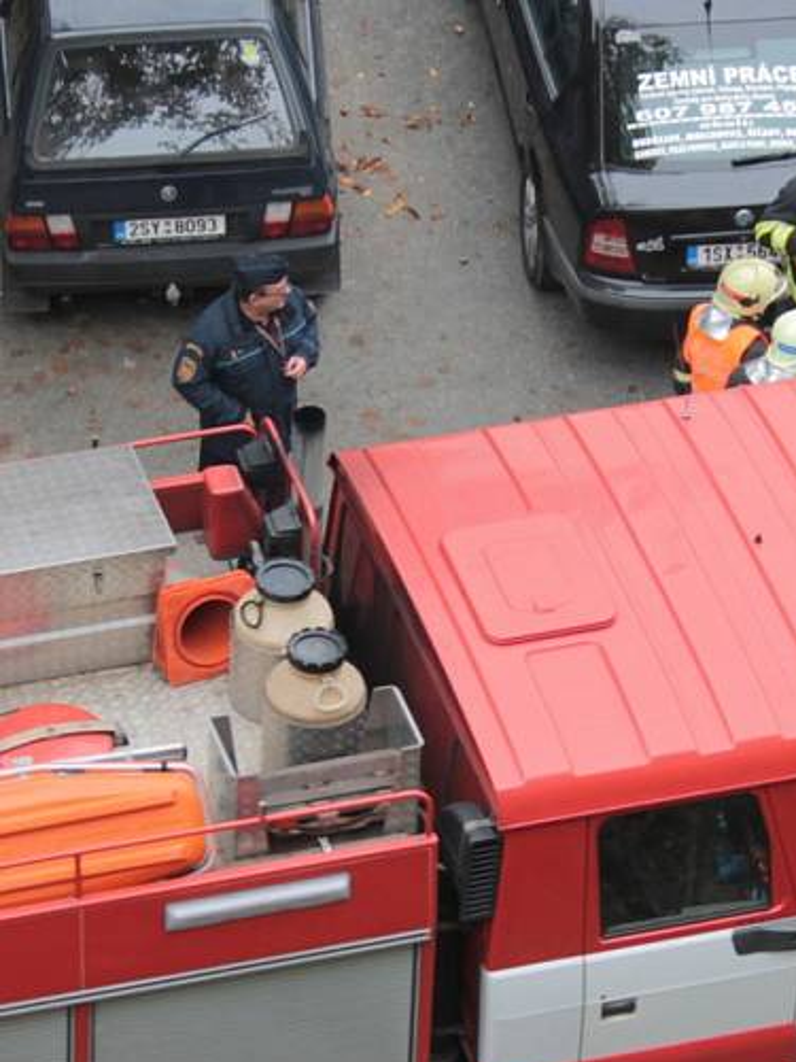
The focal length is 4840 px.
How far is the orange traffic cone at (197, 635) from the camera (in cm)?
1412.1
